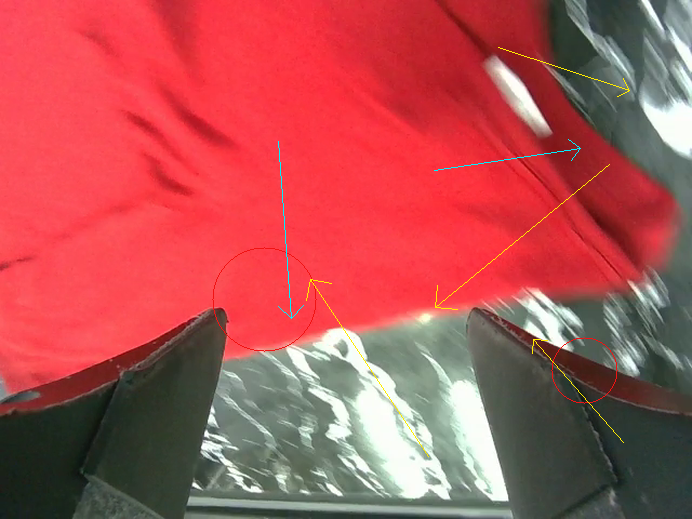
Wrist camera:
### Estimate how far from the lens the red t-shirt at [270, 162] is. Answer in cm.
24.5 cm.

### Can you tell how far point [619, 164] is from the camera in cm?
19.1 cm.

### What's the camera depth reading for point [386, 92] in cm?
20.8 cm.

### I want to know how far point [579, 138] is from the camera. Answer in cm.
19.1 cm.

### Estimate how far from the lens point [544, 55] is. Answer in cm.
18.2 cm.

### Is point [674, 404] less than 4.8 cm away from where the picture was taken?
No.

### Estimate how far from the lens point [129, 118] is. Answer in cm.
26.9 cm.

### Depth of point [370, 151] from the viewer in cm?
22.4 cm.

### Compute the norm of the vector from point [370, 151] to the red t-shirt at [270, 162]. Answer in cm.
6.0 cm.

